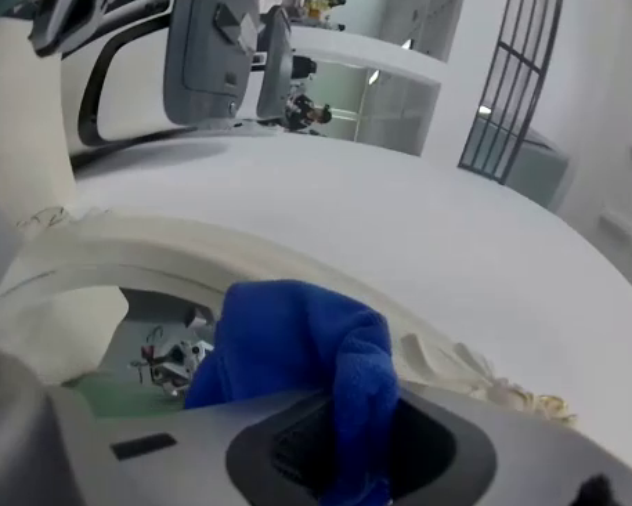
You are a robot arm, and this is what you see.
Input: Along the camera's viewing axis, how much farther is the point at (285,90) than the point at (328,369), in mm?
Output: About 1184 millimeters
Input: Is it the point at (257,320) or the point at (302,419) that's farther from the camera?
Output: The point at (257,320)
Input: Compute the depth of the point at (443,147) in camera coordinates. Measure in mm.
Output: About 1831 millimeters
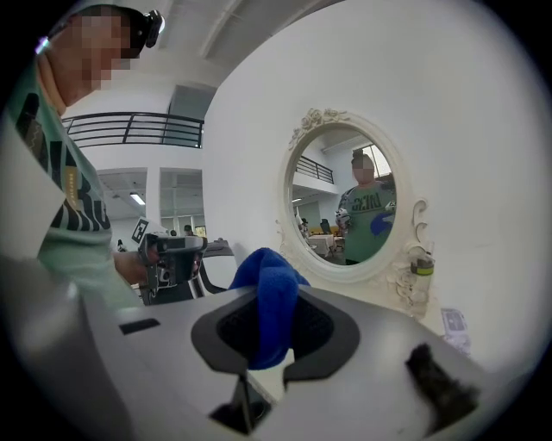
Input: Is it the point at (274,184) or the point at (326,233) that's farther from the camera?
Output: The point at (274,184)
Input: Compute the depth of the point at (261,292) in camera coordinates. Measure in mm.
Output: About 83 millimeters
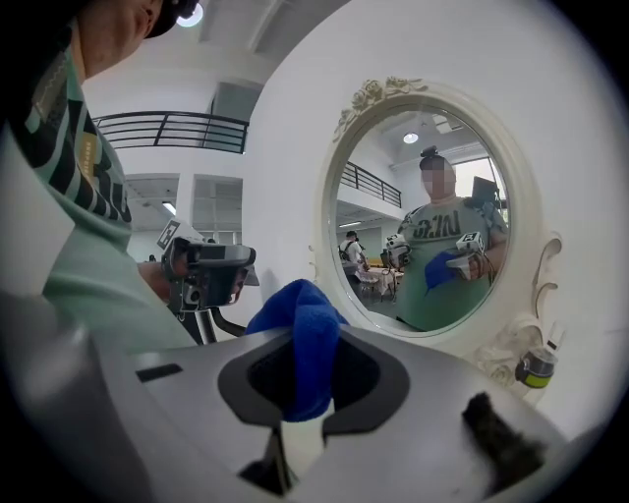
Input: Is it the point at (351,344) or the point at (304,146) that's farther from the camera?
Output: The point at (304,146)
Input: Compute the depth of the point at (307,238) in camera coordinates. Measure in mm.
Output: About 606 millimeters
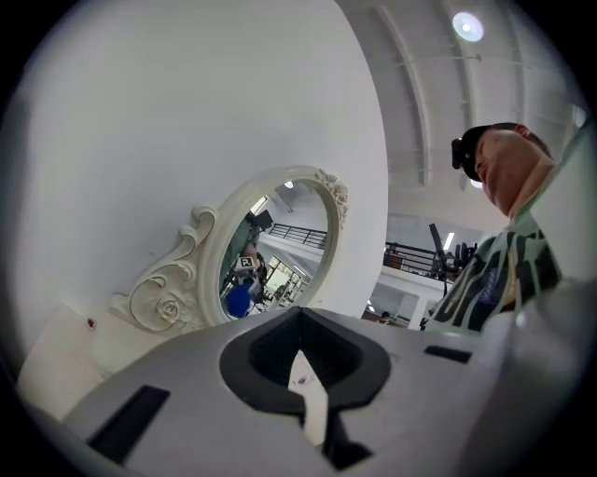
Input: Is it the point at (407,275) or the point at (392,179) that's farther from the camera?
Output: The point at (392,179)
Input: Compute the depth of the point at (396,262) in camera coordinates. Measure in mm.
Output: About 4005 millimeters
